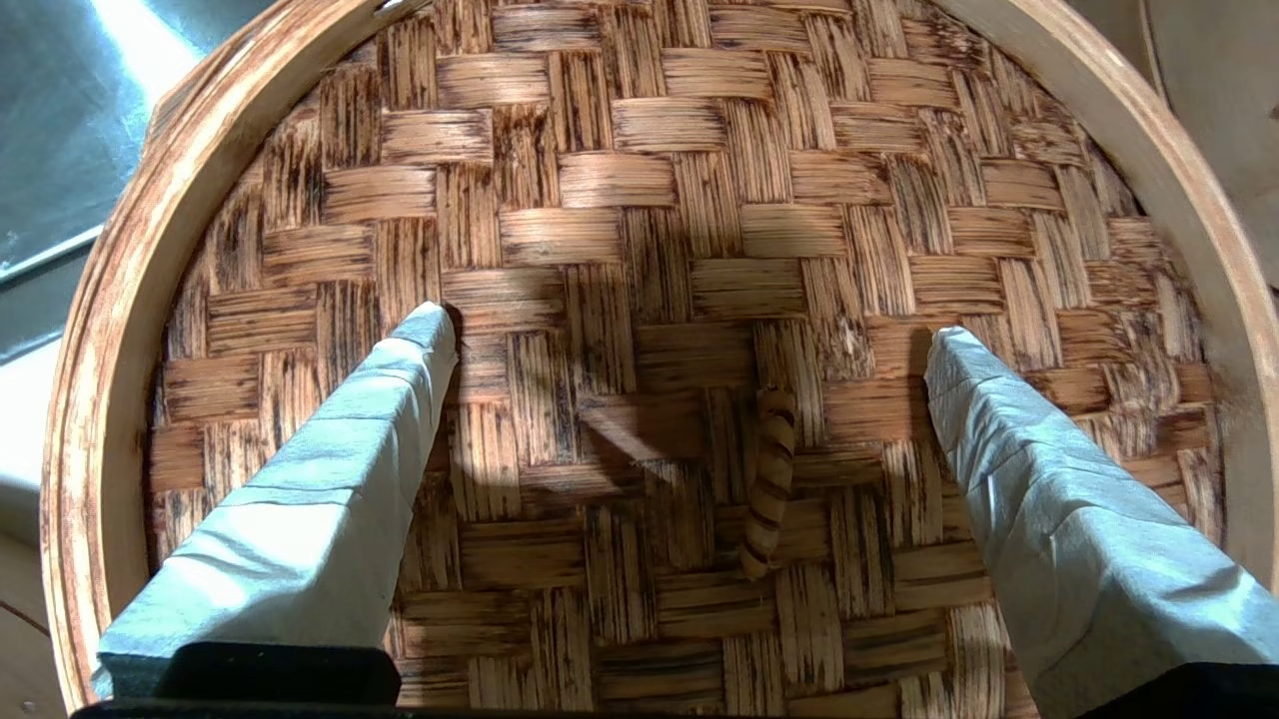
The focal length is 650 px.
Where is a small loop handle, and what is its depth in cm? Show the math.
Pixel: (769, 479)
Opposite edges: (758, 577), (782, 390)
Apparent span = √((782 − 758)² + (577 − 390)²) = 189 px
True span ≈ 3.9 cm
Depth = focal length × true span ÷ apparent span = 650 × 3.9 ÷ 189 = 13.4 cm
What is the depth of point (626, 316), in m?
0.135
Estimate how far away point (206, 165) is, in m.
0.127
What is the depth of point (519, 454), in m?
0.130
